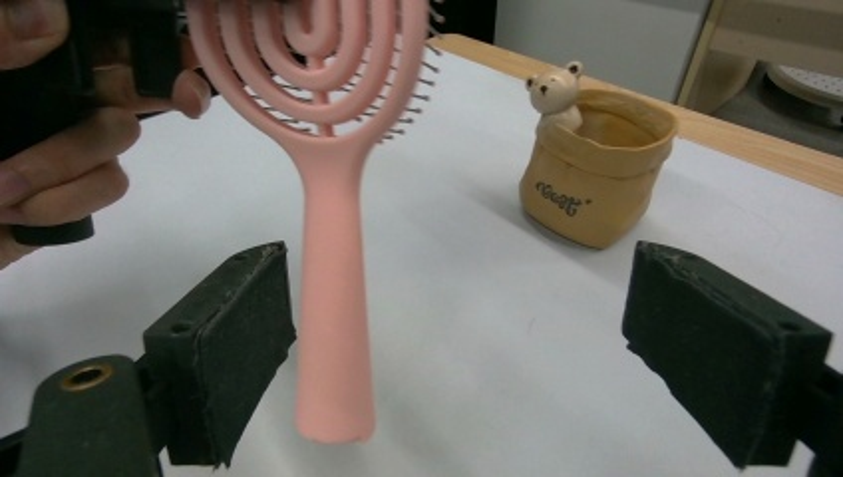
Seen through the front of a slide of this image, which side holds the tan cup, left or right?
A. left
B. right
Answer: B
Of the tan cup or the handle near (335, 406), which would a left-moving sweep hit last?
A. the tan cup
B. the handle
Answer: B
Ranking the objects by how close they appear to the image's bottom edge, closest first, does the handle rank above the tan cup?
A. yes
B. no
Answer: A
